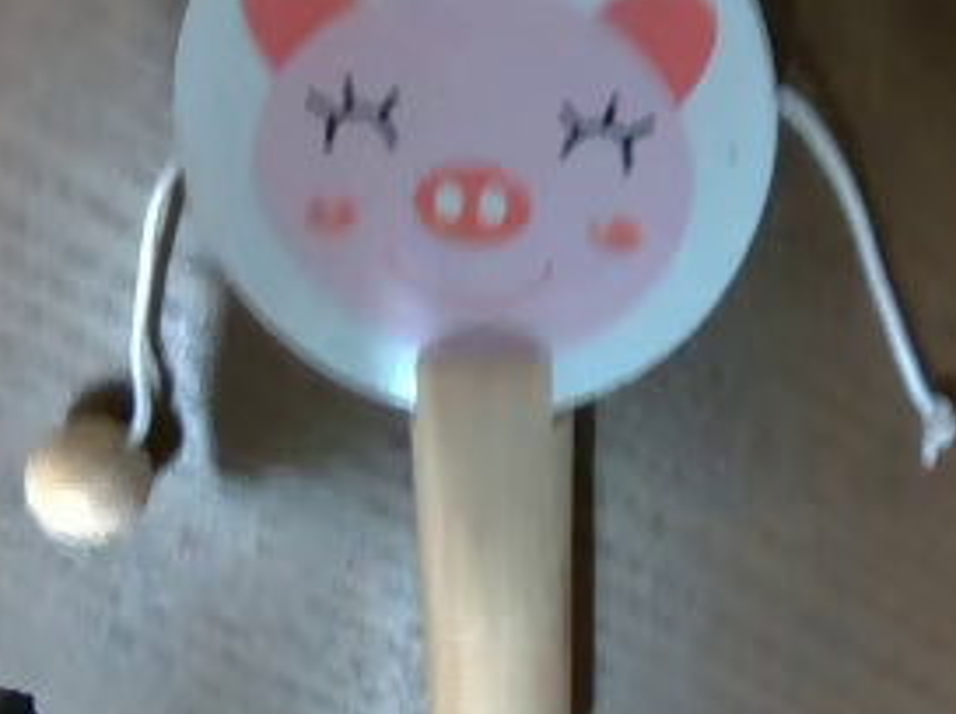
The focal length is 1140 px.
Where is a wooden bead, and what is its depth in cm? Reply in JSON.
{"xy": [85, 470], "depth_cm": 11.2}
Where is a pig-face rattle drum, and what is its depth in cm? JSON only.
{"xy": [474, 68], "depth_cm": 9.0}
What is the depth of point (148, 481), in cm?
11.7
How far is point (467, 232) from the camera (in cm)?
9.5
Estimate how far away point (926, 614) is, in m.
0.123
